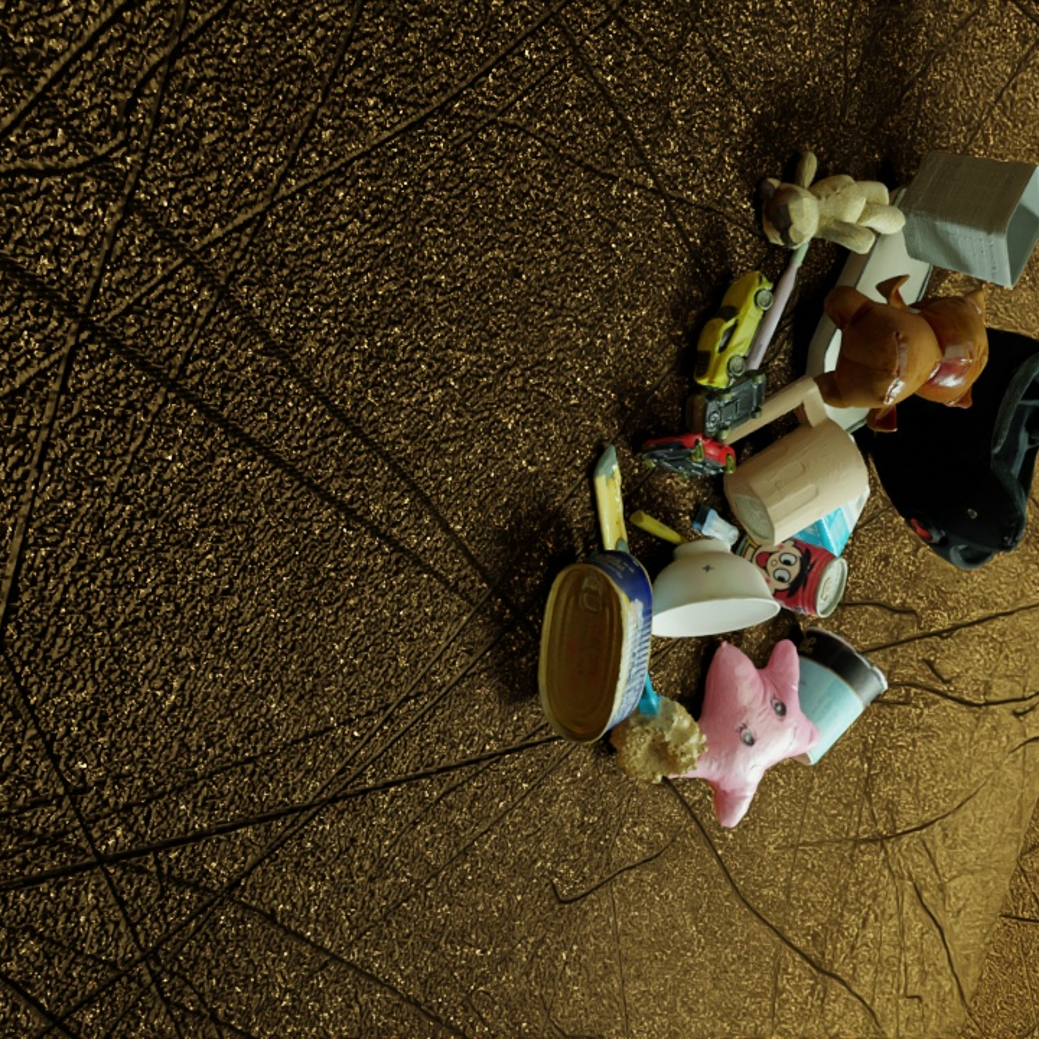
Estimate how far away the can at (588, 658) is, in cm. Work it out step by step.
Edge pixels: (601, 551), (587, 742)
Actual span ≈ 14.7 cm
Span in pixels = √((601 − 587)² + (742 − 551)²) = 192 px
Focal length ≈ 1320 px
Distance = focal length × actual span ÷ span in pixels = 1320 × 14.7 ÷ 192 = 101.1 cm
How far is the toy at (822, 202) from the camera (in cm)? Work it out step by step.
Edge pixels: (759, 204), (903, 213)
Actual span ≈ 12.4 cm
Span in pixels = √((903 − 759)² + (213 − 204)²) = 144 px
Distance = focal length × actual span ÷ span in pixels = 1320 × 12.4 ÷ 144 = 113.7 cm
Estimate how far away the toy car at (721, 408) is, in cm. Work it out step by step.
Edge pixels: (685, 418), (767, 387)
Actual span ≈ 7.3 cm
Span in pixels = √((767 − 685)² + (418 − 387)²) = 88 px
Distance = focal length × actual span ÷ span in pixels = 1320 × 7.3 ÷ 88 = 109.5 cm
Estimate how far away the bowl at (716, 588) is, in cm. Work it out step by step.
Edge pixels: (652, 605), (780, 605)
Actual span ≈ 11.0 cm
Span in pixels = 780 − 652 = 128 px
Distance = focal length × actual span ÷ span in pixels = 1320 × 11.0 ÷ 128 = 113.4 cm
